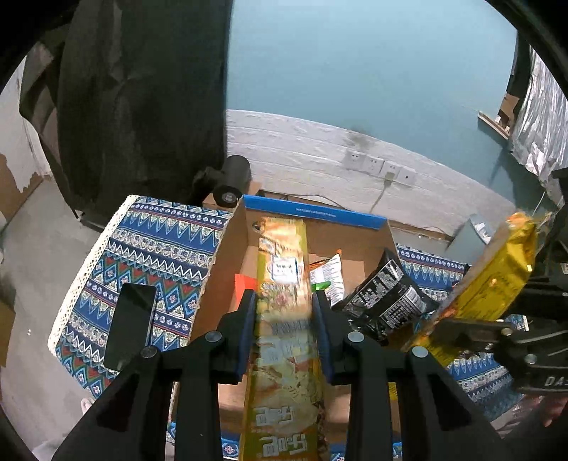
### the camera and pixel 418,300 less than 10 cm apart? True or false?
false

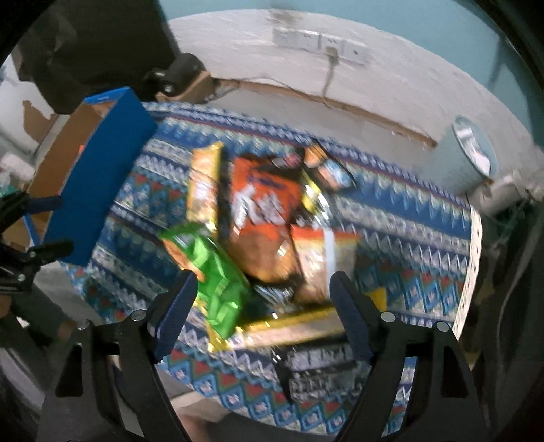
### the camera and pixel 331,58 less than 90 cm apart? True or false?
true

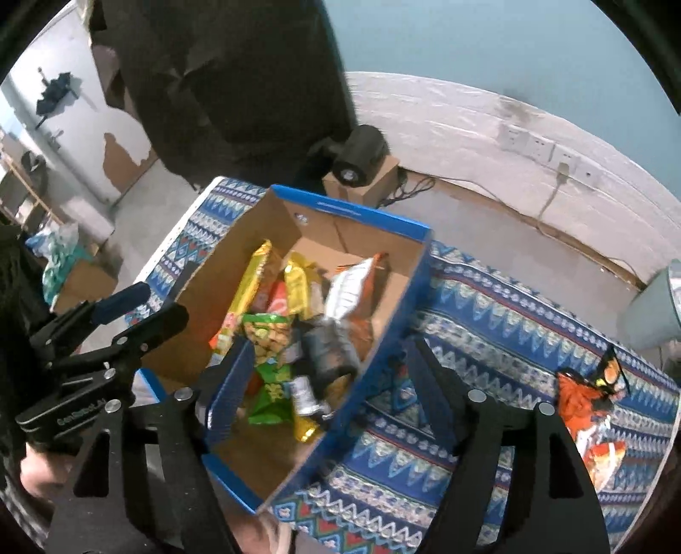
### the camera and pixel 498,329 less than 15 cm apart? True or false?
false

